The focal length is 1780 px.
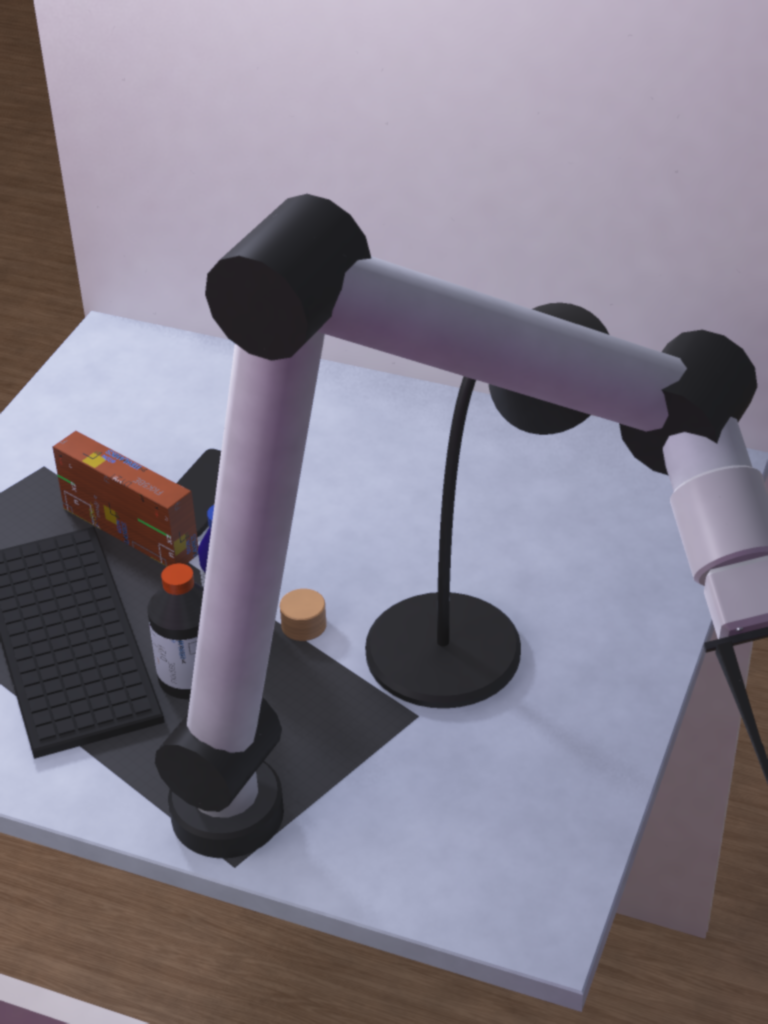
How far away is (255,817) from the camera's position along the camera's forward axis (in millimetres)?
1613

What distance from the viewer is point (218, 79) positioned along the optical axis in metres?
2.001

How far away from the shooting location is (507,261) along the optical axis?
2012mm

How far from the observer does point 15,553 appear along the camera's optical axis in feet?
6.298

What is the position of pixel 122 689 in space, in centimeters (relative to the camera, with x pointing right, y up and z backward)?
(-25.9, -17.6, -176.3)

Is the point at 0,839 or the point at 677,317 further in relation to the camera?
the point at 0,839

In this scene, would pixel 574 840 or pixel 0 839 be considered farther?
pixel 0 839

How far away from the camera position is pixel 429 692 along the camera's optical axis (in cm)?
175.0

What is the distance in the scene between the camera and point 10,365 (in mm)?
3788

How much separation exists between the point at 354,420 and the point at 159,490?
12.54 inches

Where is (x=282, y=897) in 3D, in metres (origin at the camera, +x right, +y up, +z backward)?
(-0.091, -0.344, -1.590)

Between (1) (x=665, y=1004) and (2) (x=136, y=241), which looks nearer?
(2) (x=136, y=241)

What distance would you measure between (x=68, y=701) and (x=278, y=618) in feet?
0.780

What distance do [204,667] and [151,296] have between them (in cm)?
87.2

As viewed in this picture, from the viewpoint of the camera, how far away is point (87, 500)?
1.955 m

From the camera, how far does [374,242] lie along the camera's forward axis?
2064mm

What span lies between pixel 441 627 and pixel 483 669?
0.194ft

